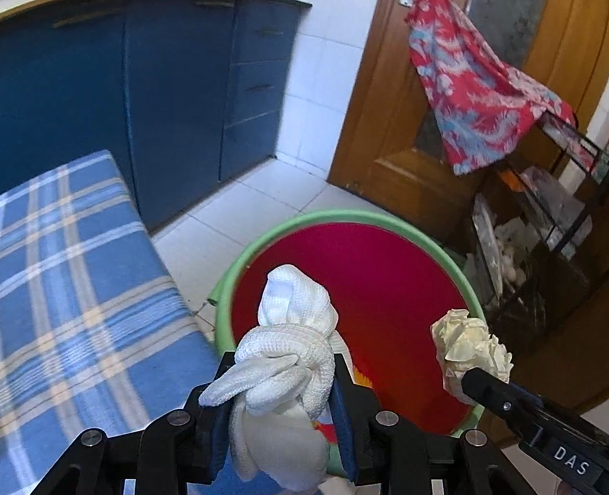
Operator: Could you work out the distance between the knotted white cloth at (288, 364) and the table at (65, 267)?
Robot: 19.1 centimeters
Operator: Which is more close to camera, the surface at (97, 111) or the knotted white cloth at (288, 364)?
Robot: the knotted white cloth at (288, 364)
Operator: Depth to the surface at (258, 490), please.
Robot: 10.9 centimeters
Operator: Please determine how far apart the surface at (363, 244) and the surface at (282, 133) are.
Robot: 115.9 centimeters
Operator: distance camera the surface at (282, 133)
Robot: 133.9 centimeters
